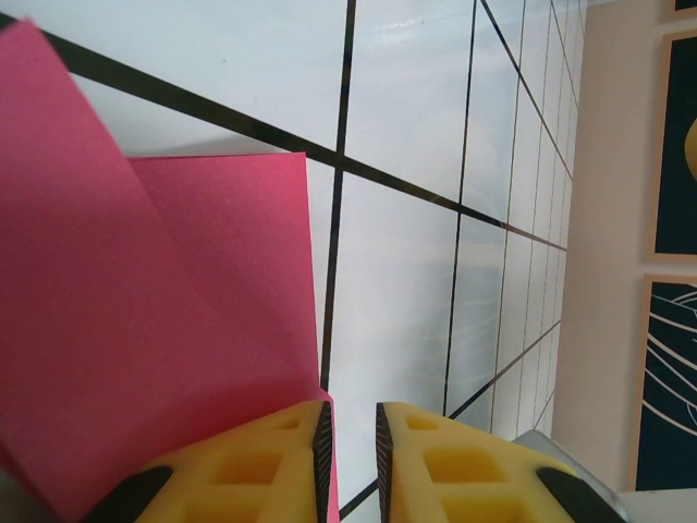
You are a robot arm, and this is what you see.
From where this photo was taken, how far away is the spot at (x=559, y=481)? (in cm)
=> Estimated at 6.0 cm.
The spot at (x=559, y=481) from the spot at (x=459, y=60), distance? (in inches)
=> Roughly 6.7 in in a straight line.
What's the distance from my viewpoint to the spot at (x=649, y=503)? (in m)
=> 0.125 m.
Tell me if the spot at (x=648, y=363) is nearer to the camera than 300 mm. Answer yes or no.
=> No
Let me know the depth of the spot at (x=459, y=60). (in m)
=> It's 0.181 m away.
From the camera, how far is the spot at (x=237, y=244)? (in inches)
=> 3.2 in from the camera.
